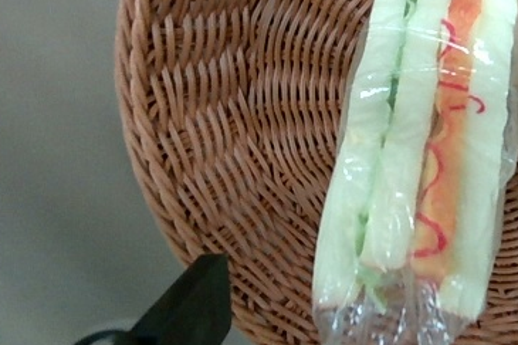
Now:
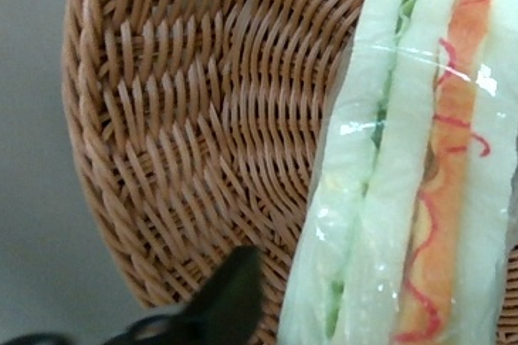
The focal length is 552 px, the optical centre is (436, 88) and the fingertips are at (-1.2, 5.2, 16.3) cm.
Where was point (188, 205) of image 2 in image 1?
[221, 178]
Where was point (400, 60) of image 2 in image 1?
[409, 37]
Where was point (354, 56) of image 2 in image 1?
[369, 35]
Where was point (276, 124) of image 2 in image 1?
[297, 105]
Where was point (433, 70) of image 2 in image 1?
[437, 45]
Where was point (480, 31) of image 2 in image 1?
[475, 12]
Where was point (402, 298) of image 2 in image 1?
[415, 224]
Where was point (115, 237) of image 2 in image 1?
[160, 204]
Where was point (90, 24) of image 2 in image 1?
[140, 17]
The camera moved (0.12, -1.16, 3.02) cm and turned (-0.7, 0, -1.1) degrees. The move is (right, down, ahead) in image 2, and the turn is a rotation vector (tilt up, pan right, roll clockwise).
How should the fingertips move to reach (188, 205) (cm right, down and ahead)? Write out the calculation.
Same point in image 1: (221, 178)
Lens distortion: small
Without the rotation = (221, 178) rotated by (0.7, 0, 1.1) degrees = (220, 167)
Parallax in y = 167 − 205 = -38 px
Pixels from centre = 167 − 88 = 79 px
Depth = (focal length × move down − pixels from centre × move ahead) / parallax = (552 × (-1.16) − 79 × 3.02) / (-38) = (-640.32 − 238.58) / (-38) = -878.9 / (-38) = 23.1 cm
Right of the camera = (x − centre x) × depth / focal length = (188 − 436) × 23.1 / 552 = -10.4 cm
Down from the camera = (y − centre y) × depth / focal length = (205 − 88) × 23.1 / 552 = 4.9 cm
From the fingertips = (right, down, depth) − fingertips = (-10.4, 4.9, 23.1) − (-1.2, 5.2, 16.3) = (-9.2, -0.3, 6.8) cm
Would closing now pinch that exact spot? no
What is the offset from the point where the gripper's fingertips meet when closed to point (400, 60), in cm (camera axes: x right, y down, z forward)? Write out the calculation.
Same point in image 1: (409, 37)
Lens distortion: small
Without the rotation = (409, 37) rotated by (0.7, 0, 1.1) degrees = (410, 30)
Parallax in y = 30 − 60 = -30 px
Pixels from centre = 30 − 88 = -58 px
Depth = (focal length × move down − pixels from centre × move ahead) / parallax = (552 × (-1.16) − (-58) × 3.02) / (-30) = (-640.32 − (-175.16)) / (-30) = -465.16 / (-30) = 15.5 cm
Right of the camera = (x − centre x) × depth / focal length = (400 − 436) × 15.5 / 552 = -1.0 cm
Down from the camera = (y − centre y) × depth / focal length = (60 − 88) × 15.5 / 552 = -0.8 cm
From the fingertips = (right, down, depth) − fingertips = (-1.0, -0.8, 15.5) − (-1.2, 5.2, 16.3) = (0.2, -6.0, -0.8) cm
Would closing now pinch that exact spot? no
